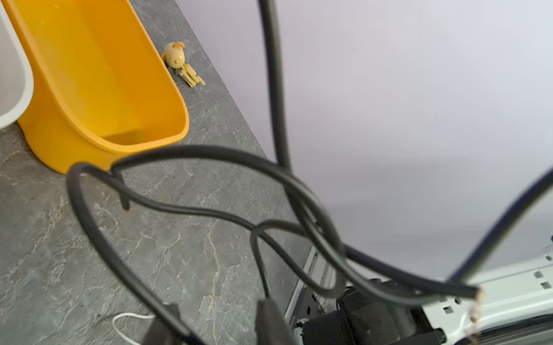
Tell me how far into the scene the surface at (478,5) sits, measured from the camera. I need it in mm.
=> 617 millimeters
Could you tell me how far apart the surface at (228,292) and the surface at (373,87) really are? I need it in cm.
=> 46.0 centimeters
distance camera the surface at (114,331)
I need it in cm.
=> 25.5 centimeters
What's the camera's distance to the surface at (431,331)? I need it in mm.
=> 397 millimeters
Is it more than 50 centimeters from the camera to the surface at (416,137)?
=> Yep
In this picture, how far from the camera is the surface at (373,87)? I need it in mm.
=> 683 millimeters
